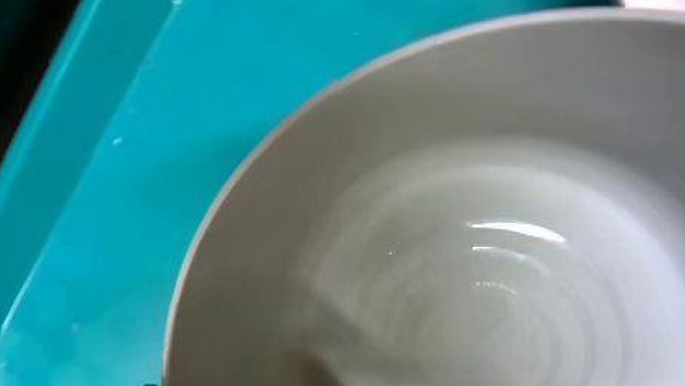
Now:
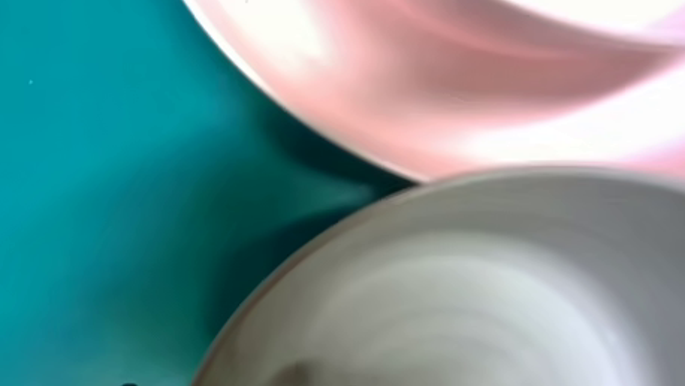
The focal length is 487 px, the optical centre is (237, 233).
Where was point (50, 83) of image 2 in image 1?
[369, 43]
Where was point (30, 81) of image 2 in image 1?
[349, 38]
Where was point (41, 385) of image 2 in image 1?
hidden
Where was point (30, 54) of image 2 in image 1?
[356, 10]
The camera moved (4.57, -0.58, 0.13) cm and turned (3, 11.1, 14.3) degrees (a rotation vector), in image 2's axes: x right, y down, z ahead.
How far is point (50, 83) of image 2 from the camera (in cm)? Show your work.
Match in image 1: (369, 43)
Lens distortion: small
Without the rotation = (369, 43) rotated by (-3, -11.1, -14.3) degrees = (226, 62)
Parallax in x = 226 - 50 = 176 px
Pixels from centre = 226 - 237 = -11 px
Depth = (focal length * move right - pixels from centre * move ahead) / parallax = (487 * 4.57 - (-11) * 0.13) / 176 = (2225.59 - (-1.43)) / 176 = 2227.02 / 176 = 12.7 cm
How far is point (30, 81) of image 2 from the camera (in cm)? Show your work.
Match in image 1: (349, 38)
Lens distortion: small
Without the rotation = (349, 38) rotated by (-3, -11.1, -14.3) degrees = (206, 60)
Parallax in x = 206 - 30 = 176 px
Pixels from centre = 206 - 237 = -31 px
Depth = (focal length * move right - pixels from centre * move ahead) / parallax = (487 * 4.57 - (-31) * 0.13) / 176 = (2225.59 - (-4.03)) / 176 = 2229.62 / 176 = 12.7 cm
